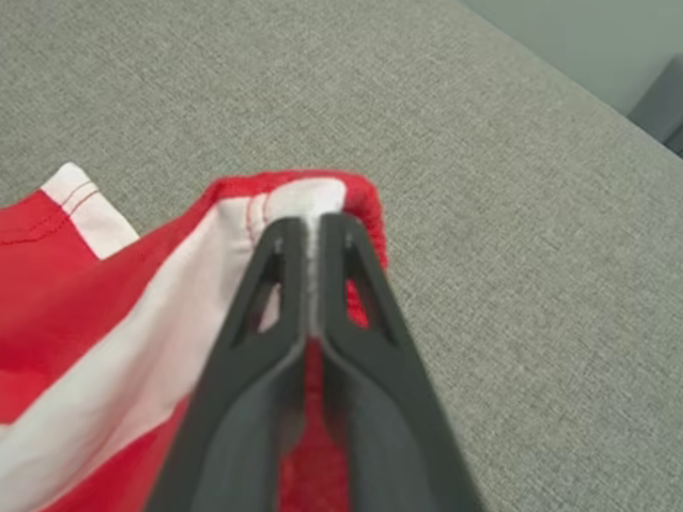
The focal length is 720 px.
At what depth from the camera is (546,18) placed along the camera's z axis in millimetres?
617

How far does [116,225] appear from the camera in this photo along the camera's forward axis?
25.1 centimetres

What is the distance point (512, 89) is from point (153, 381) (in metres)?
0.249

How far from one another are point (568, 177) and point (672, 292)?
0.202 feet

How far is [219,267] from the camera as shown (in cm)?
13.7

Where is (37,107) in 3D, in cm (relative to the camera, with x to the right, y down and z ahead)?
(-12.0, -5.8, 27.2)

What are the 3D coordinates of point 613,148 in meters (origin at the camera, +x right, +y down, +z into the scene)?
(0.124, -0.050, 0.334)

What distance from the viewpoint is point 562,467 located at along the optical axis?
0.832 feet

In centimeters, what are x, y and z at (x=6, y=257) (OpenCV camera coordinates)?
(-11.1, 0.1, 23.2)

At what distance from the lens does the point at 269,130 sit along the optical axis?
28.9 cm

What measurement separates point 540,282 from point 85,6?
0.224 meters

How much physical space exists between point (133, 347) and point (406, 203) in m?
0.169

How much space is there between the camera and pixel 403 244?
0.912ft

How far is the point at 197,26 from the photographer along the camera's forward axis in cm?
30.8

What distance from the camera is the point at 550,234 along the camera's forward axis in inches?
11.79

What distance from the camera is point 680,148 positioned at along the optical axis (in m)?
0.636
